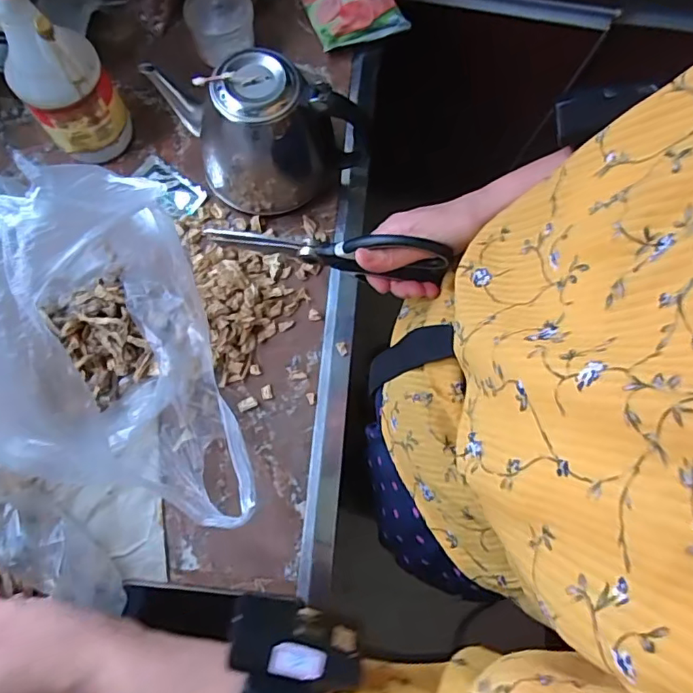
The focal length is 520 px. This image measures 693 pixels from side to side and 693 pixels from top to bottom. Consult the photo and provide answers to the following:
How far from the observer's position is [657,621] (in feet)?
0.580

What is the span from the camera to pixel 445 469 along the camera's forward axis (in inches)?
15.06

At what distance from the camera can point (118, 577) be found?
47.3 centimetres

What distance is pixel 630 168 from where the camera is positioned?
252 millimetres

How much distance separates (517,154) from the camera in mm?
1039

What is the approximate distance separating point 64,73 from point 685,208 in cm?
51.2

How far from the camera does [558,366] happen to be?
22.7 centimetres

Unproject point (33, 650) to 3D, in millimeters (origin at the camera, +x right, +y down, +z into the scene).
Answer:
(-171, 164, 293)

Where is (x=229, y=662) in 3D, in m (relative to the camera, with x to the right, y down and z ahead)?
(-0.061, 0.162, 0.282)

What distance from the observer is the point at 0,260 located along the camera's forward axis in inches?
12.93

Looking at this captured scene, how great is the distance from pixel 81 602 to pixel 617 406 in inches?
17.19

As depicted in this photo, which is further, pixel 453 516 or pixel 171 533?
pixel 171 533

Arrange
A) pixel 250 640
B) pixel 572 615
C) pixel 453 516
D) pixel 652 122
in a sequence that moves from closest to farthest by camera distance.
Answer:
pixel 572 615, pixel 652 122, pixel 250 640, pixel 453 516

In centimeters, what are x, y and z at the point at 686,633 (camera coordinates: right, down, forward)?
(10.1, 8.4, 16.7)

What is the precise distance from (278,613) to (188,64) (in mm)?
660

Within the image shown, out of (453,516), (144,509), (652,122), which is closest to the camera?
(652,122)

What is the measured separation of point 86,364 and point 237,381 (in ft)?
0.492

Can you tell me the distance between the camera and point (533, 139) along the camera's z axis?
1016mm

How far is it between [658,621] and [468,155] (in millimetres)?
981

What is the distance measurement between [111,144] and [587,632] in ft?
2.004

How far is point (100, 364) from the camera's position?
517 millimetres

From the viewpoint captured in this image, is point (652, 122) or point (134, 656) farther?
point (134, 656)
